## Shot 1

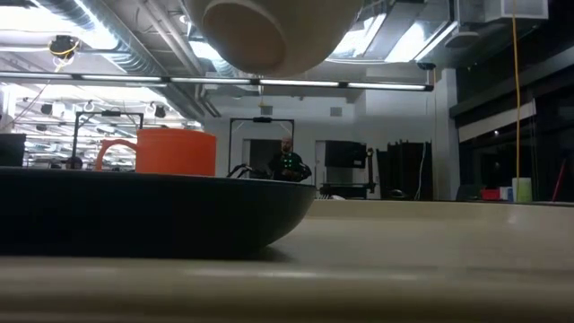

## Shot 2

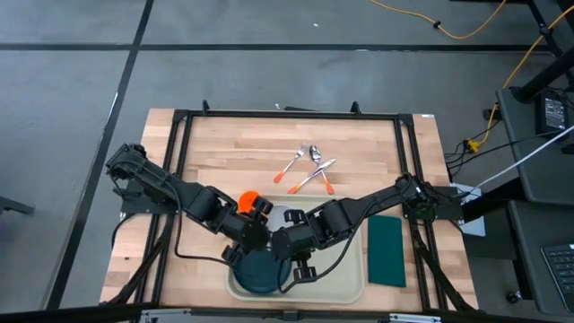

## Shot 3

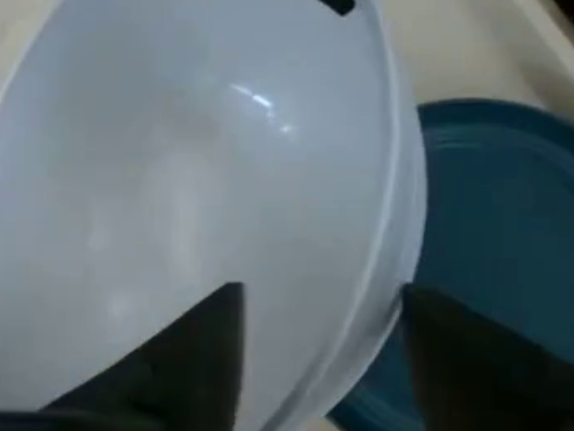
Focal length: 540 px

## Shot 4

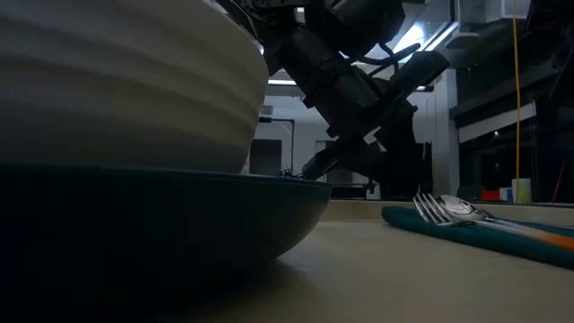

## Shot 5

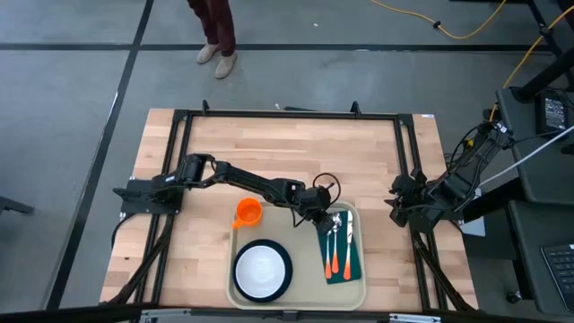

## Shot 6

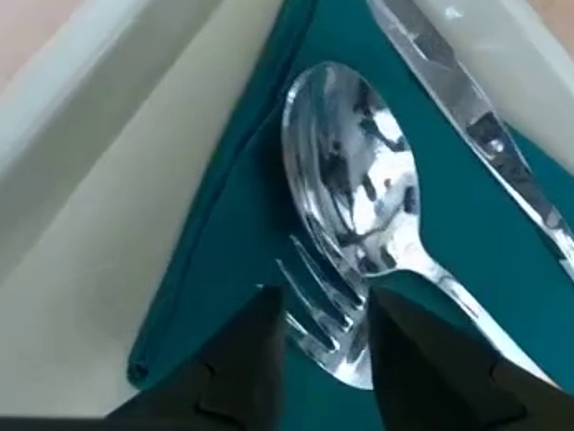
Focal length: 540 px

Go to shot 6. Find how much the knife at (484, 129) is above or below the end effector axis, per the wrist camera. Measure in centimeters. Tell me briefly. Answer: Should be 2.3 cm up.
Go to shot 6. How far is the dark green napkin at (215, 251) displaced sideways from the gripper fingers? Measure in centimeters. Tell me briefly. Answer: 2.1 cm to the left.
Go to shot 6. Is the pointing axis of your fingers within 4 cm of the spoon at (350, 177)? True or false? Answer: True.
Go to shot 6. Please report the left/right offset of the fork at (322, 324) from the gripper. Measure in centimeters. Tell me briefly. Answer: Should be 0.7 cm to the right.
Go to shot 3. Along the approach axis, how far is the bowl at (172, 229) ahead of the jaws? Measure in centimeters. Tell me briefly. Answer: 8.9 cm in the pointing direction.
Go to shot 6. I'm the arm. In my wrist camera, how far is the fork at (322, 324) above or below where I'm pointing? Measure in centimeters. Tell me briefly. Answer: Just 2.0 cm down.
